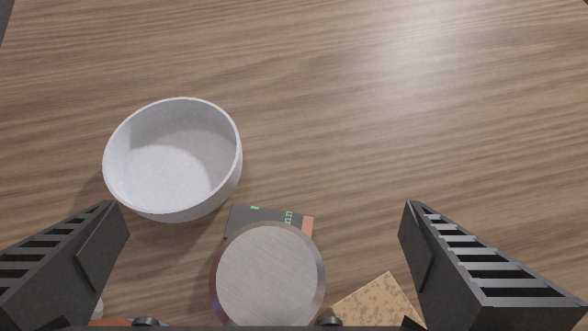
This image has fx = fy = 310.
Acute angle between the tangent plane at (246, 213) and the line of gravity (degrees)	90°
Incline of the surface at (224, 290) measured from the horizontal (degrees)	0°
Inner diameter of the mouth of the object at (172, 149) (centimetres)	11.8 cm
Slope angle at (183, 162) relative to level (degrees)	0°
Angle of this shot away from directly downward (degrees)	28°
